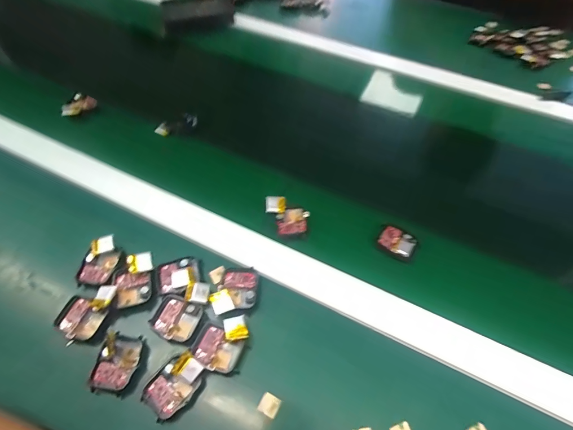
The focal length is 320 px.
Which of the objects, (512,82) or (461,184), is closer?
(512,82)

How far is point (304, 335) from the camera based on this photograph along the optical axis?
48.7 cm

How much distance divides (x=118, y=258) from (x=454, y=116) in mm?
1073

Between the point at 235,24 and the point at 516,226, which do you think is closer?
the point at 235,24

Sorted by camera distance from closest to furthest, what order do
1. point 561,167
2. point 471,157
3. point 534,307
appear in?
point 534,307, point 561,167, point 471,157

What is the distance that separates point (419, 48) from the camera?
1026mm

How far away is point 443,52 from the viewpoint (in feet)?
3.251

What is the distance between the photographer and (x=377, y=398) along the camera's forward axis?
47.9 centimetres

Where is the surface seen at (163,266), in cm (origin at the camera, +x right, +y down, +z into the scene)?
(-12.6, 5.3, 33.3)

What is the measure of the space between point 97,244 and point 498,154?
3.486 ft

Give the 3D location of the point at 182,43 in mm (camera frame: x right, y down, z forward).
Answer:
(-197, -323, 613)

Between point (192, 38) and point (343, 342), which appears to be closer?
point (343, 342)

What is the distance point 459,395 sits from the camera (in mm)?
450

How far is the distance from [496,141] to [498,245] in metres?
0.310

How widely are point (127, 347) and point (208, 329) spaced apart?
7.5 centimetres

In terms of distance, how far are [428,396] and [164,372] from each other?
380 mm

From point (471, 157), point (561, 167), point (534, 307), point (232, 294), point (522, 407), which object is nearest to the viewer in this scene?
point (232, 294)

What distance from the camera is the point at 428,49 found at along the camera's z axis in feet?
3.328

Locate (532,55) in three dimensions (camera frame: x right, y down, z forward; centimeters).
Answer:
(44.9, -29.1, 59.2)

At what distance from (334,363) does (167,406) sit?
0.289 metres

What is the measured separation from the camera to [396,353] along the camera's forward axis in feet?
1.612

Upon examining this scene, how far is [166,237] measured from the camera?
64.6 cm

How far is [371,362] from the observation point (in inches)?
19.38
